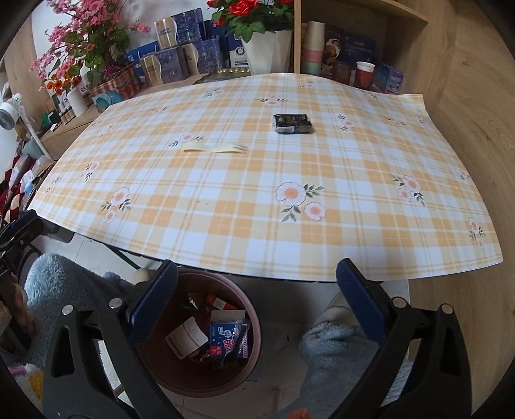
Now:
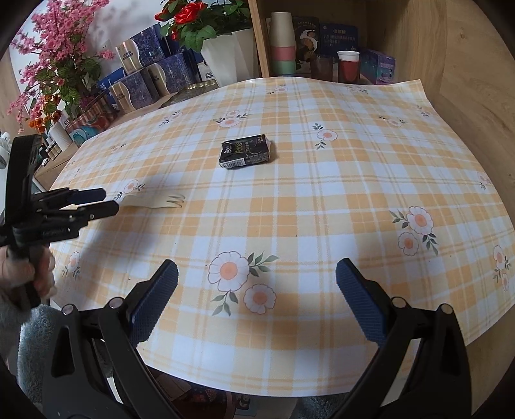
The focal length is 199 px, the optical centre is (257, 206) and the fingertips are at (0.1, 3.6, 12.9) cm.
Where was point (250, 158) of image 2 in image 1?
[298, 127]
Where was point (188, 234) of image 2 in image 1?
[254, 170]
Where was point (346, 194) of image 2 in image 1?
[363, 160]
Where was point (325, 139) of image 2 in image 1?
[347, 125]
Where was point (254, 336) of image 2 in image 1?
[314, 235]
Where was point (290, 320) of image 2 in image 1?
[336, 225]
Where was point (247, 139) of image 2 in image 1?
[293, 115]
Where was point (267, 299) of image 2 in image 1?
[320, 211]
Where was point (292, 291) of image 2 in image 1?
[336, 208]
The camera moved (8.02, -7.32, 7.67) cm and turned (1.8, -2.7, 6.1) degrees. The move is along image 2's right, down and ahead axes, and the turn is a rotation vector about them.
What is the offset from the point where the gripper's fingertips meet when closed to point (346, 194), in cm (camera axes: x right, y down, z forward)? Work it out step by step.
Same point in image 1: (363, 160)
Lens distortion: too large to triangulate
Depth ~ 20.6 cm
Right of the camera ~ 9.9 cm
Down from the camera ~ -1.4 cm
Offset = (right, down, depth) - fingertips = (9.9, -1.4, 20.6) - (0.1, 3.6, 12.9) = (9.8, -5.0, 7.7) cm
Would the fingertips close on that exact spot? no
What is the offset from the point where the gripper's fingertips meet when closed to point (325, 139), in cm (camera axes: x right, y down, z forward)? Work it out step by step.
Same point in image 1: (347, 125)
Lens distortion: too large to triangulate
Depth ~ 27.0 cm
Right of the camera ~ 9.9 cm
Down from the camera ~ -9.9 cm
Offset = (right, down, depth) - fingertips = (9.9, -9.9, 27.0) - (0.1, 3.6, 12.9) = (9.8, -13.5, 14.1) cm
Would the fingertips close on that exact spot? no
